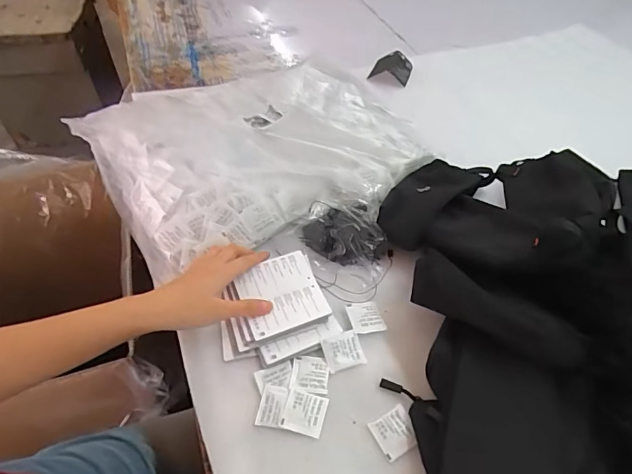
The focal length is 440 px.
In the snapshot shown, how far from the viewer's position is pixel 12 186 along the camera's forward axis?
93.5 cm

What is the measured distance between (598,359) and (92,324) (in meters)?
0.482

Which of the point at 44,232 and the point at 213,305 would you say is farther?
the point at 44,232

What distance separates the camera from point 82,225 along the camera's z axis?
987mm

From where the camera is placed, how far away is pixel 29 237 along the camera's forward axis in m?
0.950

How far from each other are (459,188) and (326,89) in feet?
1.019

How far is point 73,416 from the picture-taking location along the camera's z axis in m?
0.697

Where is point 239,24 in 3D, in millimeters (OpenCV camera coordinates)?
(-179, -508, 1063)

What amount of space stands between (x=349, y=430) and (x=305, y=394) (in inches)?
2.21

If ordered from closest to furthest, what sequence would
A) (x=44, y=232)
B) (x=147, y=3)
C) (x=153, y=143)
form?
1. (x=153, y=143)
2. (x=44, y=232)
3. (x=147, y=3)

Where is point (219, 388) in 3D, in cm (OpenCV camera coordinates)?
(-9.9, 15.7, 46.3)

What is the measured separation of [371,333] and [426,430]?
0.400 feet

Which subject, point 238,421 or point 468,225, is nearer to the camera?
point 238,421

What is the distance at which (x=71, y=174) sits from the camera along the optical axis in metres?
0.961

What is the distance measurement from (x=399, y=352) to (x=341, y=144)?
1.049 feet

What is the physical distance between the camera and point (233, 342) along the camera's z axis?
487 mm

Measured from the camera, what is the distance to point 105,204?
3.252 feet

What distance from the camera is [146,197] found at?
0.588 metres

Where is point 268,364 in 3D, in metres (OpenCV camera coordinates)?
(-0.050, 0.136, 0.472)

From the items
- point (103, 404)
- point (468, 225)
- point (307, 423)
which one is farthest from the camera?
point (103, 404)

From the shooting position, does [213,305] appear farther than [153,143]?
No

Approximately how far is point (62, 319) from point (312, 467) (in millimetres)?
269

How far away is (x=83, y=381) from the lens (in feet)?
2.276
